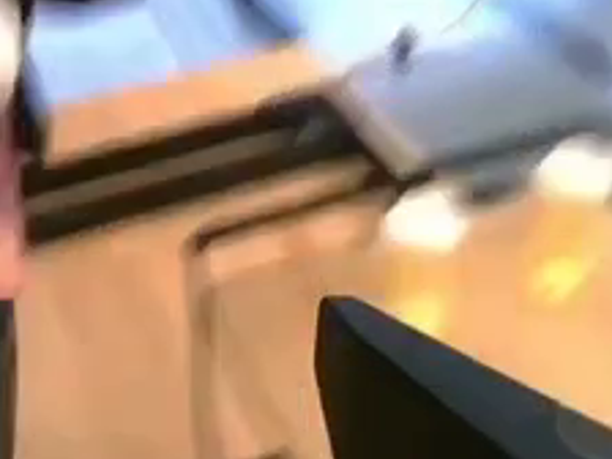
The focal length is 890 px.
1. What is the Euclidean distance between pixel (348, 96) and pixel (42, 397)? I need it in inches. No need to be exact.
14
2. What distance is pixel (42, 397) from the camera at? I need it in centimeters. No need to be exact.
53
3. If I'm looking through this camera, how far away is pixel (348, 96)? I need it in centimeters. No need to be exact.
75
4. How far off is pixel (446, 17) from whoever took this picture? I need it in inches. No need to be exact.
104
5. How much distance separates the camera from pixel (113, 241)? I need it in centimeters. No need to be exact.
63
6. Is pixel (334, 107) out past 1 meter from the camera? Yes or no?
no
